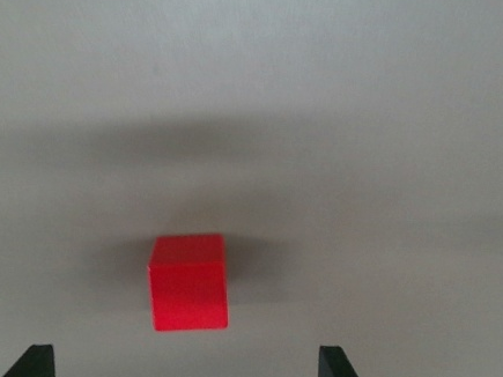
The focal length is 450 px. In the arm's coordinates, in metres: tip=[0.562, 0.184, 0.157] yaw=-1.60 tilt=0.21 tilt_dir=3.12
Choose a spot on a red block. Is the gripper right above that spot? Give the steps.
Red block: pixel (187, 263)
Going straight down, the gripper lands at: (201, 206)
Offset right in the image ≈ -0.007 m
Offset up in the image ≈ -0.020 m
Image right, in the arm's axes = (cos(yaw), sin(yaw)) = (cos(-1.60), sin(-1.60)) = (-0.029, -1.000)
Image up, in the arm's axes = (-sin(yaw), cos(yaw)) = (1.000, -0.029)
Move = offset right × image right + offset up × image up = -0.007 × (-0.029, -1.000) + (-0.020) × (1.000, -0.029) = (-0.020, 0.008) m
Goal = tip + move = (0.562, 0.184) + (-0.020, 0.008) = (0.542, 0.192) m
Length of the move = √((-0.020)² + 0.008²) = 0.022 m
Lined up (within 0.02 m)? 0.022 ≥ 0.02, so no
